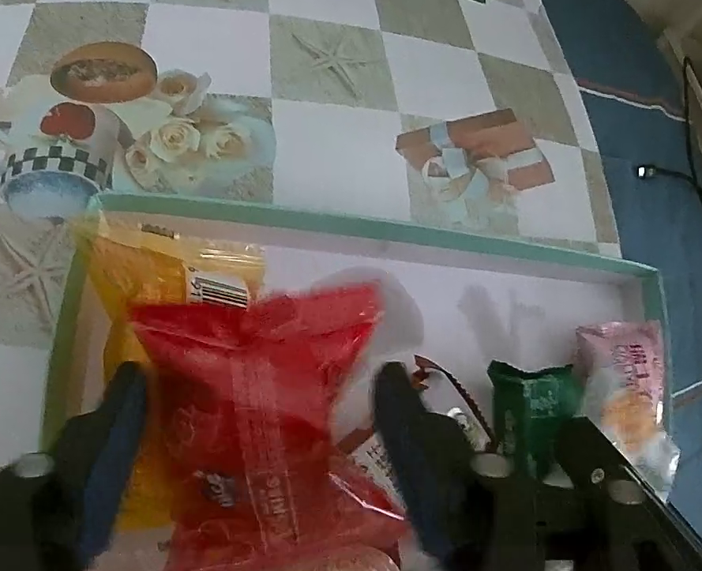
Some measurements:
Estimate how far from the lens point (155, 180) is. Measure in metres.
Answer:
About 0.190 metres.
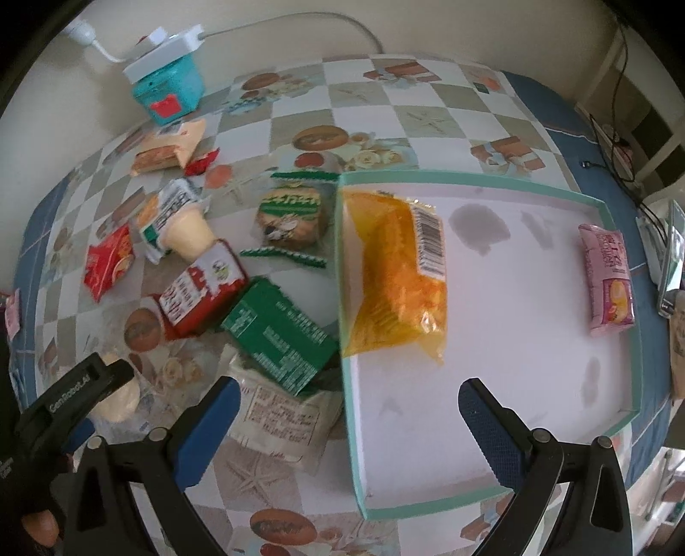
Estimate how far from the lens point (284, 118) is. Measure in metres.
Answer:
About 0.226 metres.
